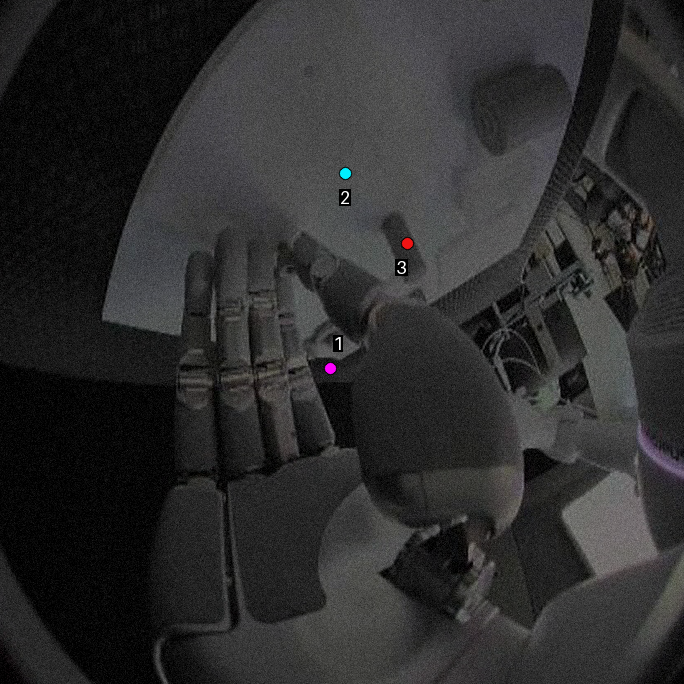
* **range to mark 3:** 12.7 centimeters
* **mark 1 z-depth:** 50.0 centimeters
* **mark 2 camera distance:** 10.3 centimeters
